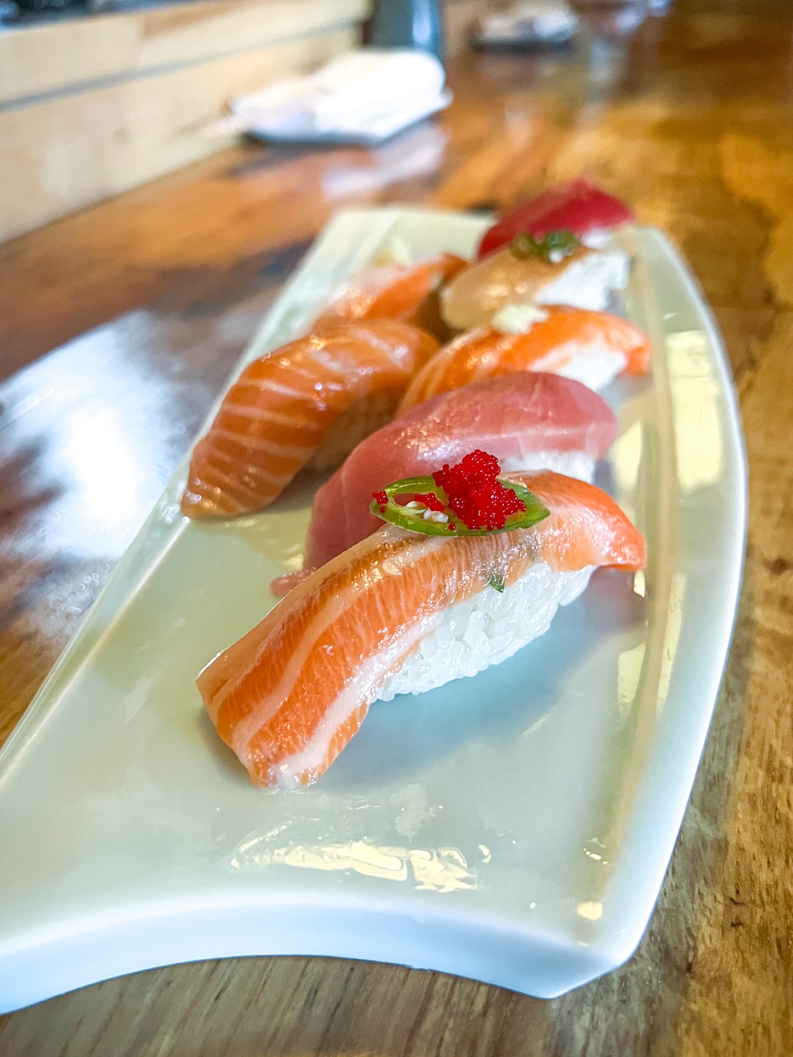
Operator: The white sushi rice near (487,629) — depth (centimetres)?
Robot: Depth: 18.9 cm.
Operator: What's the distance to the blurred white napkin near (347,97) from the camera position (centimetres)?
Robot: The depth is 52.8 cm.
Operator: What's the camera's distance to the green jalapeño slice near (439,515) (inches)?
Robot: I'd say 7.2 in.
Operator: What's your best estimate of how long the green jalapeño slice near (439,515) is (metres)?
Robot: Somewhere around 0.032 m.
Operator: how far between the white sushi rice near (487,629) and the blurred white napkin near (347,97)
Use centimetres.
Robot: roughly 42.0 cm
